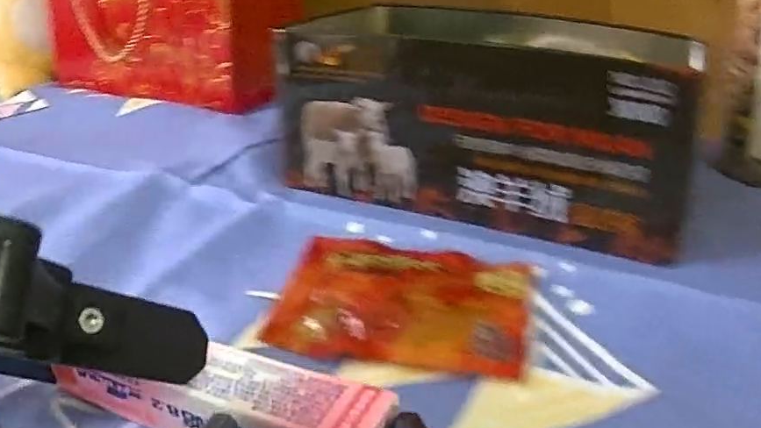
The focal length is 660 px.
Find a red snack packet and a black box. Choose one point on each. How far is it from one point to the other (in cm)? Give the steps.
Red snack packet: pixel (354, 298), depth ≈ 22.9 cm
Black box: pixel (544, 128), depth ≈ 24.9 cm
Offset across the image ≈ 10.4 cm
Depth offset = 24.9 − 22.9 = 2.0 cm
Distance = √(offset across the image² + depth offset²) = √(10.4² + 2.0²) = 10.6 cm
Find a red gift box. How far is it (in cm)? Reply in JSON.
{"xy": [174, 17], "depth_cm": 45.0}
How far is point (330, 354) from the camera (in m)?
0.215
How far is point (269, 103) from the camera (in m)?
0.492
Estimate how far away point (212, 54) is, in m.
0.449
